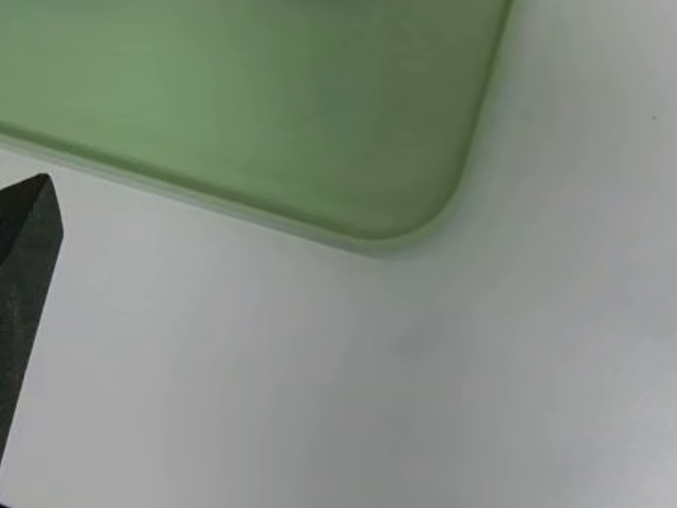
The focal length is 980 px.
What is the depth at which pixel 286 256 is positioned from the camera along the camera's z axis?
0.377 meters

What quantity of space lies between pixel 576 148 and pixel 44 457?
0.241 m

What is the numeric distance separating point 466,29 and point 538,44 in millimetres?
27

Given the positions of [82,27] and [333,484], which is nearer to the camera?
[333,484]

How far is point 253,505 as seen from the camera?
0.372m

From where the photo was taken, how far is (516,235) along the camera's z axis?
35.5cm

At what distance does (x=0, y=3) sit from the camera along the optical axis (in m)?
0.418

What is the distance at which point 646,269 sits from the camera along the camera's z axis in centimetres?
34.2

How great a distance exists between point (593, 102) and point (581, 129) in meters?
0.011

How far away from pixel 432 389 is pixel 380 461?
0.033 metres

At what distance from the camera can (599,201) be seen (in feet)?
1.143

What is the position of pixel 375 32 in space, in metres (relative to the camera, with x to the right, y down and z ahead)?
(0.014, -0.084, 0.373)

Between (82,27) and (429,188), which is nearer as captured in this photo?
(429,188)

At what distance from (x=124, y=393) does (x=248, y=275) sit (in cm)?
7.0

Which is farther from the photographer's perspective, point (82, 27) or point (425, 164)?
point (82, 27)

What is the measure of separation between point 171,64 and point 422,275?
13.3cm

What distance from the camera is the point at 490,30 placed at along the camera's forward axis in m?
0.363

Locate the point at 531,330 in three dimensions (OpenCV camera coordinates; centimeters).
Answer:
(6.9, 2.7, 35.1)

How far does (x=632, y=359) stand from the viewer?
340 mm

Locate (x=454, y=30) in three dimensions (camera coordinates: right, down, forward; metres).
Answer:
(0.043, -0.083, 0.366)

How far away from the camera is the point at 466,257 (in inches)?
14.14
